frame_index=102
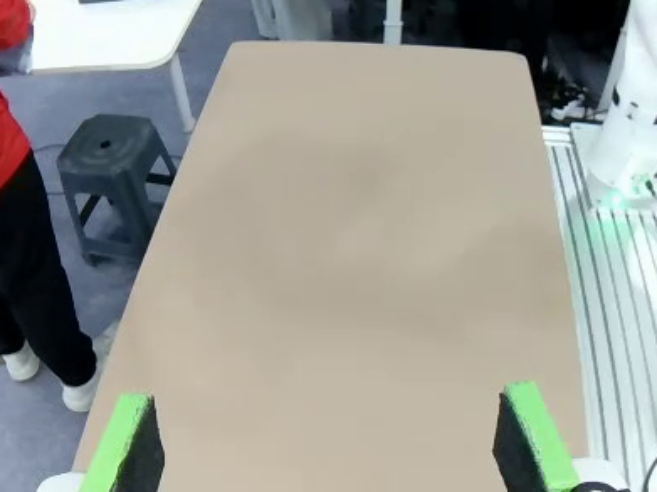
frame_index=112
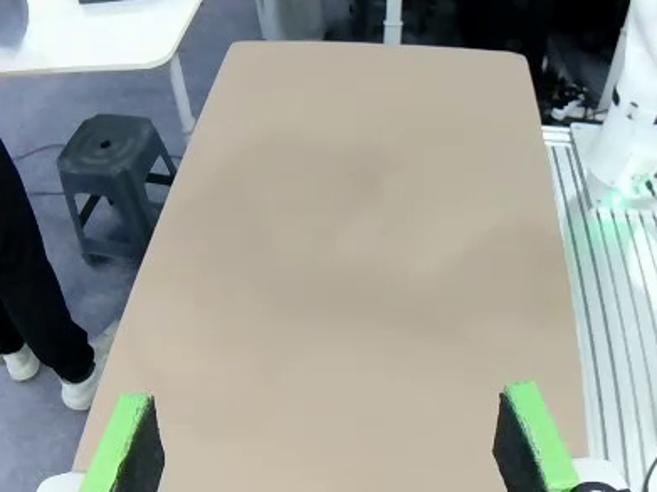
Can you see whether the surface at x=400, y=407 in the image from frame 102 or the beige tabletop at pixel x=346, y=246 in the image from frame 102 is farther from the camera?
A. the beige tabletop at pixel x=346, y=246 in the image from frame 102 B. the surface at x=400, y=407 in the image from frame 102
A.
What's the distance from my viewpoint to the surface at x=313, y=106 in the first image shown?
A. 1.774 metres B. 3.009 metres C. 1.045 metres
C.
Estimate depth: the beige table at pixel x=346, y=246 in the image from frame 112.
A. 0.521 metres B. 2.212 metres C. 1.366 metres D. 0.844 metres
D.
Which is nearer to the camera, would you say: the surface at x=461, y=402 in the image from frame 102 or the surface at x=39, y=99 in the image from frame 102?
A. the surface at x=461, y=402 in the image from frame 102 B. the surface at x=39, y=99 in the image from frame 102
A.
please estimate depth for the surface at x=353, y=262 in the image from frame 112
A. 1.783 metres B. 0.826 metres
B.
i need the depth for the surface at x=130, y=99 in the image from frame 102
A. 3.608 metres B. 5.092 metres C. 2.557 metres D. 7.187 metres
C.
